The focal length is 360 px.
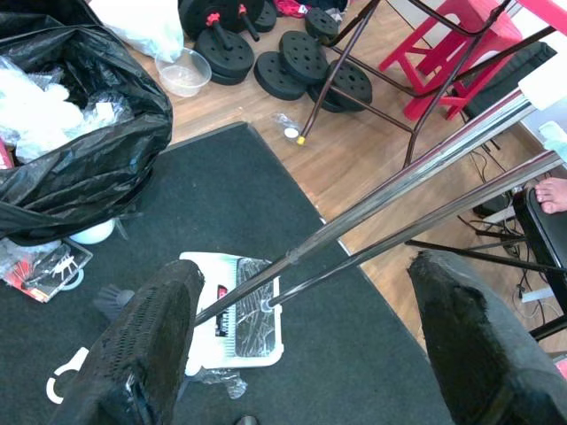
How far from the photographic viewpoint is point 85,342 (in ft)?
2.387

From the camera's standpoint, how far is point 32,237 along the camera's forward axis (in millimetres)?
685

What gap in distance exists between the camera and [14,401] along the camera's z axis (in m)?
0.644

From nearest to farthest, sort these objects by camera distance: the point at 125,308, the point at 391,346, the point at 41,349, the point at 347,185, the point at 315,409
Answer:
the point at 125,308, the point at 41,349, the point at 315,409, the point at 391,346, the point at 347,185

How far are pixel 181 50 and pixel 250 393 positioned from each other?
103.5 centimetres

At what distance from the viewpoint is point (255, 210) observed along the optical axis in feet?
3.478

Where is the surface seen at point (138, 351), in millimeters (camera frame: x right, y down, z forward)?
(-28, 27, 67)

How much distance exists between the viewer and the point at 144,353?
67mm

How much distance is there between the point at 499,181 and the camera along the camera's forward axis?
396mm

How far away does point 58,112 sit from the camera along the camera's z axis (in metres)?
0.734

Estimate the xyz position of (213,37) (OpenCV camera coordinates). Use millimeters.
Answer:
(-251, -587, 1223)

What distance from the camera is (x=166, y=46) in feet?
3.680

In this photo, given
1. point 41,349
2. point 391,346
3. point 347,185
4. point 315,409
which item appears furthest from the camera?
point 347,185

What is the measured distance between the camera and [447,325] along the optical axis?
0.271ft

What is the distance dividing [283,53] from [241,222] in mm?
727

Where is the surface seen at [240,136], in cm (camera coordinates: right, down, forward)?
(-15.2, -23.6, 116.5)

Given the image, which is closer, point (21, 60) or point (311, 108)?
point (21, 60)

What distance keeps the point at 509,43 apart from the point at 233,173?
3.816 feet

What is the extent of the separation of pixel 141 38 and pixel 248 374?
100.4 cm

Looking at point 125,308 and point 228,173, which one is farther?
point 228,173

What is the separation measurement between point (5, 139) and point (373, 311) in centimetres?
100.9

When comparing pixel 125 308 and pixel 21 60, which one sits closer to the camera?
pixel 125 308

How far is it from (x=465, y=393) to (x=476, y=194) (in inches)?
15.68
